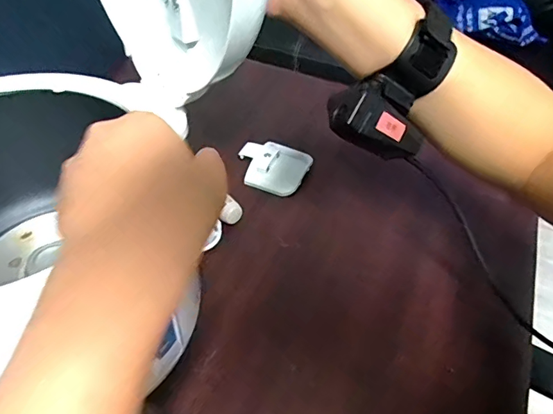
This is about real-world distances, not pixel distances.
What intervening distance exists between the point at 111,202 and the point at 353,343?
10.28 inches

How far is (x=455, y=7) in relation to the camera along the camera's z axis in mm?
1533

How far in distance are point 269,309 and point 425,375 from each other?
13.7cm

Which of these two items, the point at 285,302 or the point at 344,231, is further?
the point at 344,231

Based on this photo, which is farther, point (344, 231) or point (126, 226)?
point (344, 231)

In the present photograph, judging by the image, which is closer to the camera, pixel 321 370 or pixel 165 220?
pixel 165 220

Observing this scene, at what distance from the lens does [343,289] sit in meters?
0.42

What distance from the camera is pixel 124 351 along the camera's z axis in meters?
0.15

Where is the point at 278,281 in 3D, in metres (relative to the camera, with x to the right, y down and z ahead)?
(0.001, 0.069, 0.419)

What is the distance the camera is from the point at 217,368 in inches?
14.23

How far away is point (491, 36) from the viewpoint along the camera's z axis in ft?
4.73

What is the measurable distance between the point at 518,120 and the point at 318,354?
23.1cm

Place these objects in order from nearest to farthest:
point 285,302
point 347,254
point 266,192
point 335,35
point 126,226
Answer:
point 126,226, point 335,35, point 285,302, point 347,254, point 266,192

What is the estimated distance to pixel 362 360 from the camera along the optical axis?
14.50 inches

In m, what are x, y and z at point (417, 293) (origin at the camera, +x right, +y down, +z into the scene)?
(0.130, 0.080, 0.421)

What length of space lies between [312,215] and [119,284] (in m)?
0.32

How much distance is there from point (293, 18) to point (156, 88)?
103 mm

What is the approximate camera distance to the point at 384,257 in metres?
0.45

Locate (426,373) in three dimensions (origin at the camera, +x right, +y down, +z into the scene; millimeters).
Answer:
(121, 134, 365)

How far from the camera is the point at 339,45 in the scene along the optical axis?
0.29 metres

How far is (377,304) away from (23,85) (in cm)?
33.2

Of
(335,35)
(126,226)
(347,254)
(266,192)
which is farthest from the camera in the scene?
(266,192)

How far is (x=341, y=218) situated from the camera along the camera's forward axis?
0.47m
